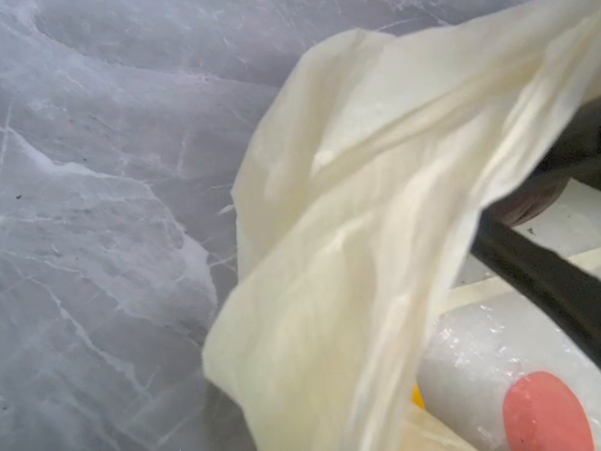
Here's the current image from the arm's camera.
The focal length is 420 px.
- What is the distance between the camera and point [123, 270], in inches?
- Approximately 6.4 inches.
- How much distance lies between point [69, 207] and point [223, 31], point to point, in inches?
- Approximately 4.3 inches.
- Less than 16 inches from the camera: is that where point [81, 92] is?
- Yes.
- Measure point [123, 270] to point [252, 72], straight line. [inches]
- Approximately 4.3 inches.
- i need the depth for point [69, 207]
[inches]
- Approximately 6.6 inches.
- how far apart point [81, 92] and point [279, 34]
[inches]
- Approximately 3.9 inches.
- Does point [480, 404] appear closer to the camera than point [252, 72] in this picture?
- Yes.
